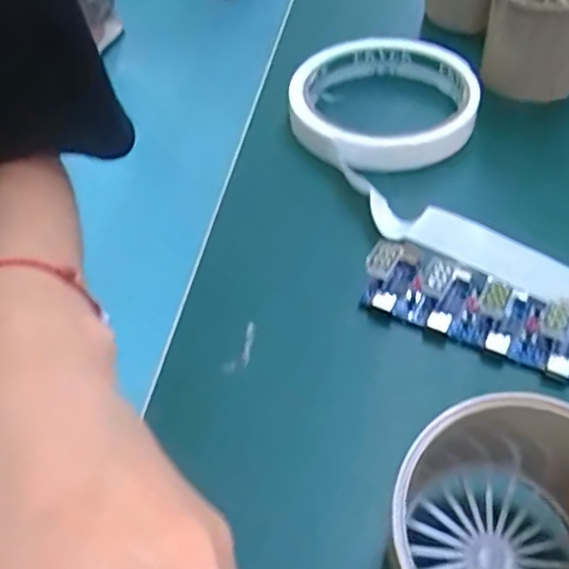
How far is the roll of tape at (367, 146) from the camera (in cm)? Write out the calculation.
Endpoints: (288, 102), (480, 102)
Real span ≈ 9.5 cm
Span in pixels = 480 − 288 = 192 px
Focal length ≈ 650 px
Depth = focal length × real span ÷ span in pixels = 650 × 9.5 ÷ 192 = 32.2 cm
